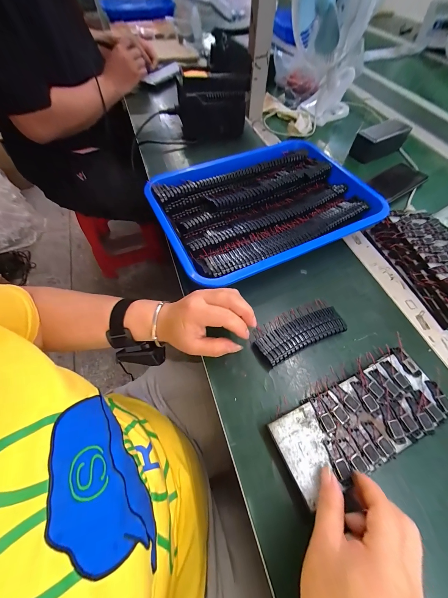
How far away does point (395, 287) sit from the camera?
36.2cm

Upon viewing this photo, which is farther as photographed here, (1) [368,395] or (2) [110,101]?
(2) [110,101]

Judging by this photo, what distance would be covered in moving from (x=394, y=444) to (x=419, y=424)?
37mm

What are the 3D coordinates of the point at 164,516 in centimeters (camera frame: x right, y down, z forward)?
(-6.4, 23.3, 25.0)

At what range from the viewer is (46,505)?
0.164 meters

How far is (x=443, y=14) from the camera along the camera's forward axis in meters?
0.886

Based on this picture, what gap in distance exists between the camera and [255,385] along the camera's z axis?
28.5 cm

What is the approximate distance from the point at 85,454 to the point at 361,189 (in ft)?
1.791

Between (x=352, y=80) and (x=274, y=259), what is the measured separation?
64.0 centimetres

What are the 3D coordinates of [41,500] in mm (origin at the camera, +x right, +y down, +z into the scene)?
(-129, 142, 164)

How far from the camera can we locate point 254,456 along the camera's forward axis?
0.249m

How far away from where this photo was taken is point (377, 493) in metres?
0.195

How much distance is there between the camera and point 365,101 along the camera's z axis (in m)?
0.745

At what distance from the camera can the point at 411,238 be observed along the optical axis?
36.3 centimetres

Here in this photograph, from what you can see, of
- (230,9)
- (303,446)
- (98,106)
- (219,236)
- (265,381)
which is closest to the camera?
(303,446)

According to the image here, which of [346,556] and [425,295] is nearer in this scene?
[346,556]

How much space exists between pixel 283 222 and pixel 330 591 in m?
0.406

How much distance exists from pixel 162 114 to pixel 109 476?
75.3 centimetres

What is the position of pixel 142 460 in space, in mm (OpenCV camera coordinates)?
(-92, 181, 261)

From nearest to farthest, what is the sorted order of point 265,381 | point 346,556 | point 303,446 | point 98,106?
point 346,556
point 303,446
point 265,381
point 98,106

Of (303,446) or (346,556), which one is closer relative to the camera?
(346,556)

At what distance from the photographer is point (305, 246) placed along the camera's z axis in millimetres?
339

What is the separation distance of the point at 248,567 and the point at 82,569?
1.100ft
